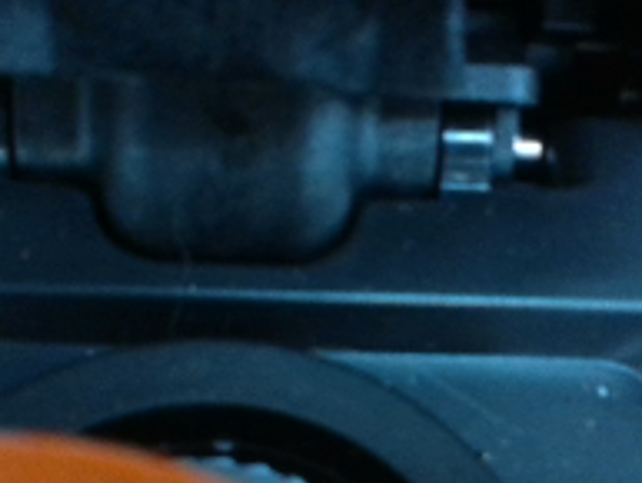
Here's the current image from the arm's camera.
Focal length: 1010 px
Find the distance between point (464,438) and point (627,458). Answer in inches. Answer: 0.6 in
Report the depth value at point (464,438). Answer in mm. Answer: 92 mm
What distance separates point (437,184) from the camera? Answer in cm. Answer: 9.3 cm
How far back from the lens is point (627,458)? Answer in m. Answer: 0.093 m
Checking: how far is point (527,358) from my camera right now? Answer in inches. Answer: 3.8 in
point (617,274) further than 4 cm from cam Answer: Yes
